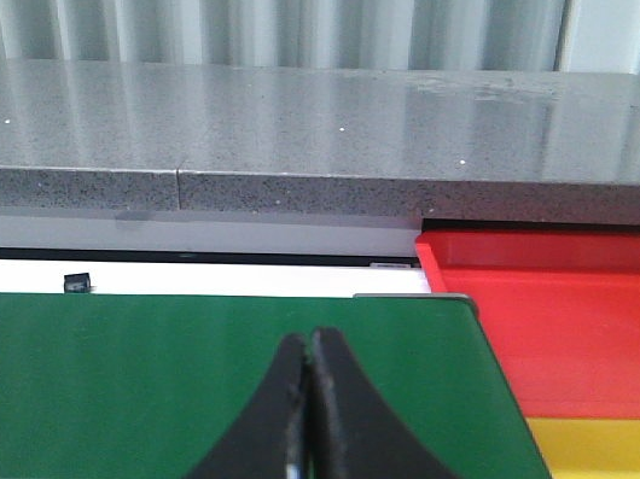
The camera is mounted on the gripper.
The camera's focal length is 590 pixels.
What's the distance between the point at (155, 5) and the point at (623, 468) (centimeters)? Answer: 88.7 cm
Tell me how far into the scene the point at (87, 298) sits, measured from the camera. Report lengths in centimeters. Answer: 37.3 cm
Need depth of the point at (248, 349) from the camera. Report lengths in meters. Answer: 0.331 m
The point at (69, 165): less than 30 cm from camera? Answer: no
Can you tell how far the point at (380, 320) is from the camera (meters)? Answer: 0.359 m
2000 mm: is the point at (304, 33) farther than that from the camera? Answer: no
